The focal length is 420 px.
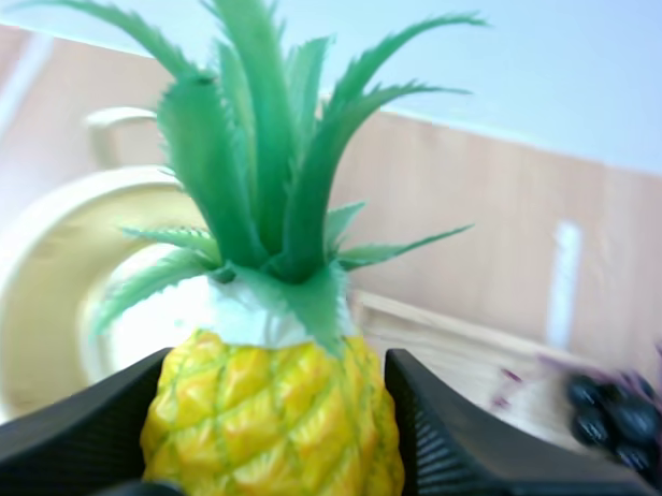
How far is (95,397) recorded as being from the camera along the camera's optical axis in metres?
0.09

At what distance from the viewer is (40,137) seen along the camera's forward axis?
34.5 cm

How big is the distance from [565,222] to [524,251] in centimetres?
3.9

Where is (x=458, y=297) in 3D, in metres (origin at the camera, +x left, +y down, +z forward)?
(-0.087, 0.034, 0.285)

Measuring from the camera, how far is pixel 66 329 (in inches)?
8.96

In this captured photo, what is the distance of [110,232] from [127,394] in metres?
0.17

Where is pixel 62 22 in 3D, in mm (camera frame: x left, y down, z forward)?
(246, -208, 384)

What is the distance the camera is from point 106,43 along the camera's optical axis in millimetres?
375

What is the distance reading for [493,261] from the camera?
29.2cm

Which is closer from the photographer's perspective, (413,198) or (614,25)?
(413,198)

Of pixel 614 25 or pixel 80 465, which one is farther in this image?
pixel 614 25

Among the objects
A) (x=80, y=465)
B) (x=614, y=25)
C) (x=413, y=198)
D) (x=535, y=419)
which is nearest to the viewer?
(x=80, y=465)

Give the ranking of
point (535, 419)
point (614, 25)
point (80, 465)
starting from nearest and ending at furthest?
point (80, 465)
point (535, 419)
point (614, 25)

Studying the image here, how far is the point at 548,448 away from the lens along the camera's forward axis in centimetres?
6.4

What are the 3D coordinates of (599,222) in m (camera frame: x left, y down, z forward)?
(-0.193, -0.018, 0.298)

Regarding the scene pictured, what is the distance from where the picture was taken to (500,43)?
35.6 cm

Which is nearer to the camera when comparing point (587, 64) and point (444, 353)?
point (444, 353)

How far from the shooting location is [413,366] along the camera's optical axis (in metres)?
0.10

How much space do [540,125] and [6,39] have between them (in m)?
0.47

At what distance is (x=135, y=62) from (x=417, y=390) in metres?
0.39

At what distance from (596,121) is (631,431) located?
227 mm

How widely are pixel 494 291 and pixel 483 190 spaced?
0.253 ft

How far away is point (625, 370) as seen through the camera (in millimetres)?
264
